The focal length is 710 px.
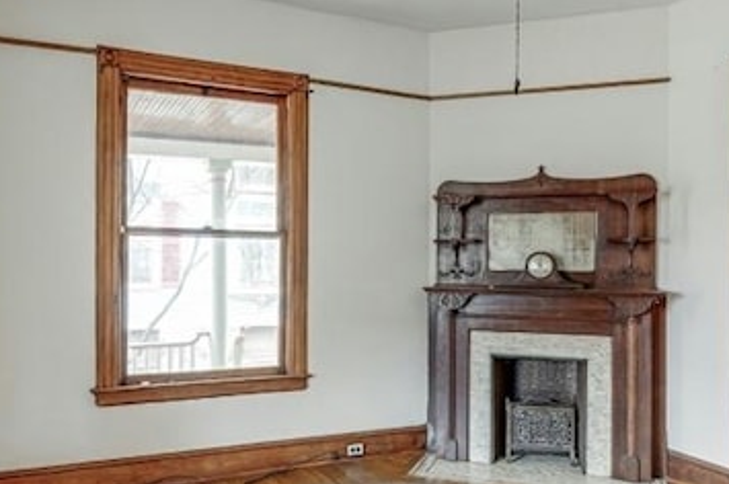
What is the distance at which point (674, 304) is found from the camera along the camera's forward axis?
4.36 meters

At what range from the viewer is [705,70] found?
13.9 feet

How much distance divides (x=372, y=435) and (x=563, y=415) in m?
1.25

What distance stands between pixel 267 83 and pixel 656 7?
2.45 m

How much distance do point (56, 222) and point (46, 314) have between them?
50 cm

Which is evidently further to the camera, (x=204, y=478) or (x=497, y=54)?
(x=497, y=54)

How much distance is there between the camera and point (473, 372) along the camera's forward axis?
4604 mm

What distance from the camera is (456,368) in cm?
464

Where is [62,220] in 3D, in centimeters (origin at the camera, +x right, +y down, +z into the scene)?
(-165, -12, 382)

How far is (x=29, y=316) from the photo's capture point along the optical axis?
3723mm

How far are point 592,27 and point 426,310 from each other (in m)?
2.13

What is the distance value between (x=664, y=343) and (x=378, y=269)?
6.03 ft

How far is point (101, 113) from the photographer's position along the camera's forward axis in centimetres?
394

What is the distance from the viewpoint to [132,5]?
13.3 feet

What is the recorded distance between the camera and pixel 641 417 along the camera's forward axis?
14.0 ft

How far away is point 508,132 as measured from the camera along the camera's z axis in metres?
4.81

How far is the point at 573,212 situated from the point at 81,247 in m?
3.00

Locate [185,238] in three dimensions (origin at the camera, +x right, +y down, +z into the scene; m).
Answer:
(-1.08, -0.02, 4.25)

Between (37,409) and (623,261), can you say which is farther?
(623,261)

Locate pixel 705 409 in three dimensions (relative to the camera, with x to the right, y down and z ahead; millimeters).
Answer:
(1981, 978, 4145)
